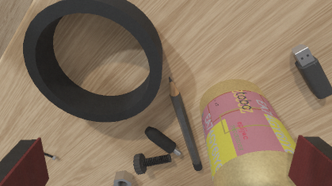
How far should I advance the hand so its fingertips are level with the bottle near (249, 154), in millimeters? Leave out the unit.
16
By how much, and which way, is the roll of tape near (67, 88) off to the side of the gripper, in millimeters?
left by 72
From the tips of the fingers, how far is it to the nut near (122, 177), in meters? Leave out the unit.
0.163
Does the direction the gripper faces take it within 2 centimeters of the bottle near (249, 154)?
no
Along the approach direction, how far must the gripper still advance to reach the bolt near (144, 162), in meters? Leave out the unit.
0.095
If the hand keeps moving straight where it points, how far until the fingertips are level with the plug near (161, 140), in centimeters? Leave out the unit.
8.8
